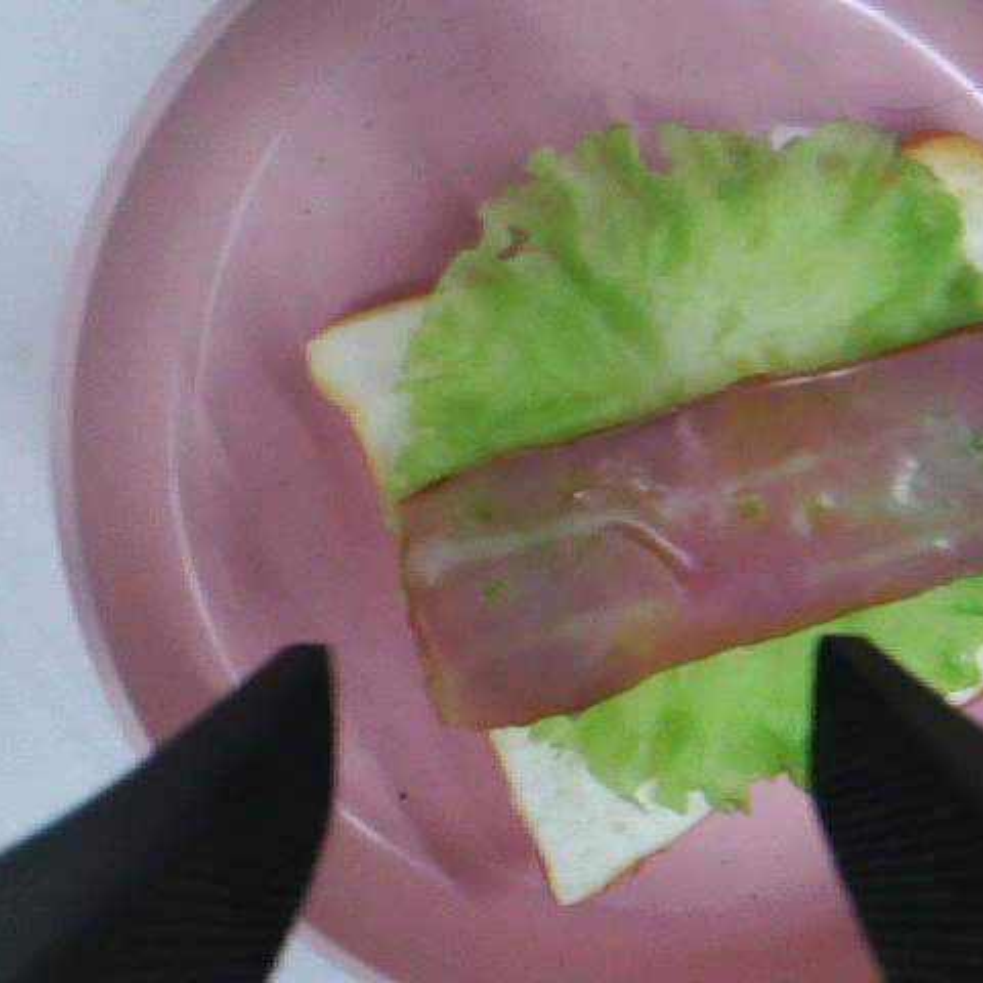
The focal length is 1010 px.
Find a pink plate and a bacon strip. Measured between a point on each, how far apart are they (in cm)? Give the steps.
Pink plate: at (308, 164), depth: about 17.5 cm
Bacon strip: at (775, 506), depth: about 16.4 cm
Difference across the image: about 9.8 cm
Depth difference = 17.5 - 16.4 = 1.1 cm
Straight-line distance = sqrt(difference across the image^2 + depth difference^2) = sqrt(9.8^2 + 1.1^2) = 9.9 cm
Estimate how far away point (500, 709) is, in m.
0.161
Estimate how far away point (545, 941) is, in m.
0.186
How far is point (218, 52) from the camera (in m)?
0.154
